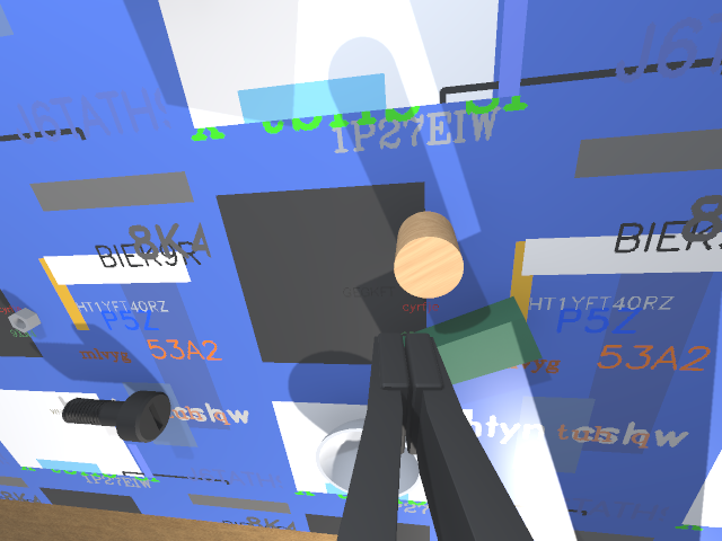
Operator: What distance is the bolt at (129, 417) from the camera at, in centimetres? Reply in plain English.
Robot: Close to 26.0 cm.
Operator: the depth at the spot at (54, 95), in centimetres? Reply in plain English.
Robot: The depth is 19.1 cm.
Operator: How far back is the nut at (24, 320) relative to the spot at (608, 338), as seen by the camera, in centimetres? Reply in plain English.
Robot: The gap is 5.3 cm.
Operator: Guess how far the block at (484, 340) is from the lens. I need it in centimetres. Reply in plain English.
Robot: Roughly 19.7 cm.
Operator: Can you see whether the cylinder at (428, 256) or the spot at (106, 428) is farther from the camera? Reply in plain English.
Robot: The spot at (106, 428), by depth.
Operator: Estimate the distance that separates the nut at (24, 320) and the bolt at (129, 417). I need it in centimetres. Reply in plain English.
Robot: Straight line: 11.0 cm.
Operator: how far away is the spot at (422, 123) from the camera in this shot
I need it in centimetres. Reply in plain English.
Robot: 17.2 cm, roughly.
